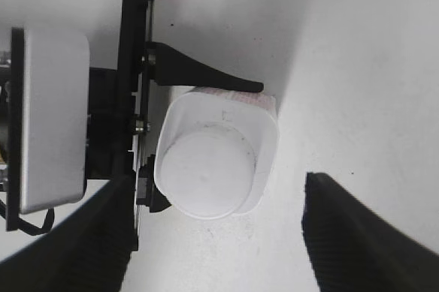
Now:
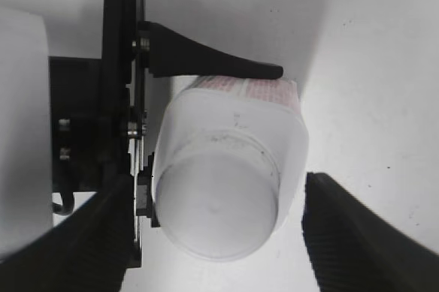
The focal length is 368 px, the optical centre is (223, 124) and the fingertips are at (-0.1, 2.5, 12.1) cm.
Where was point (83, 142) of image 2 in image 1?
[100, 134]
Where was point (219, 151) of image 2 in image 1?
[210, 135]
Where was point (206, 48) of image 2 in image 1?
[202, 65]
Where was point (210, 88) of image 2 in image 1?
[204, 92]
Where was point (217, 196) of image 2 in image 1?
[207, 167]
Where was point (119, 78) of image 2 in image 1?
[130, 85]
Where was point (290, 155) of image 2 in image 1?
[264, 144]
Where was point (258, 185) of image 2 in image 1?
[238, 161]
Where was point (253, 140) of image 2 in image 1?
[236, 130]
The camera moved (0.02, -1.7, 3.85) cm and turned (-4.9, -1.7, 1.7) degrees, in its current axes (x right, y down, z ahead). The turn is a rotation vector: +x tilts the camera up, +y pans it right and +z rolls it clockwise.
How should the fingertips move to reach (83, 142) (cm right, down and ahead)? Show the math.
Same point in image 1: (100, 134)
Lens distortion: small
Without the rotation = (100, 134) rotated by (4.9, 1.7, -1.7) degrees = (112, 106)
Parallax in y = 106 - 142 = -36 px
Pixels from centre = 106 - 124 = -18 px
Depth = (focal length * move down - pixels from centre * move ahead) / parallax = (368 * (-1.7) - (-18) * 3.85) / (-36) = (-625.6 - (-69.3)) / (-36) = -556.3 / (-36) = 15.5 cm
Right of the camera = (x - centre x) * depth / focal length = (83 - 223) * 15.5 / 368 = -5.9 cm
Down from the camera = (y - centre y) * depth / focal length = (142 - 124) * 15.5 / 368 = 0.8 cm
Offset = (right, down, depth) - fingertips = (-5.9, 0.8, 15.5) - (-0.1, 2.5, 12.1) = (-5.8, -1.7, 3.4) cm
Between the fingers? no
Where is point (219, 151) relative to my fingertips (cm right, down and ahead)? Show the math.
Same point in image 1: (210, 135)
Lens distortion: small
Without the rotation = (210, 135) rotated by (4.9, 1.7, -1.7) degrees = (221, 104)
Parallax in y = 104 - 151 = -47 px
Pixels from centre = 104 - 124 = -20 px
Depth = (focal length * move down - pixels from centre * move ahead) / parallax = (368 * (-1.7) - (-20) * 3.85) / (-47) = (-625.6 - (-77)) / (-47) = -548.6 / (-47) = 11.7 cm
Right of the camera = (x - centre x) * depth / focal length = (219 - 223) * 11.7 / 368 = -0.1 cm
Down from the camera = (y - centre y) * depth / focal length = (151 - 124) * 11.7 / 368 = 0.9 cm
Offset = (right, down, depth) - fingertips = (-0.1, 0.9, 11.7) - (-0.1, 2.5, 12.1) = (0.0, -1.6, -0.4) cm
Between the fingers? maybe
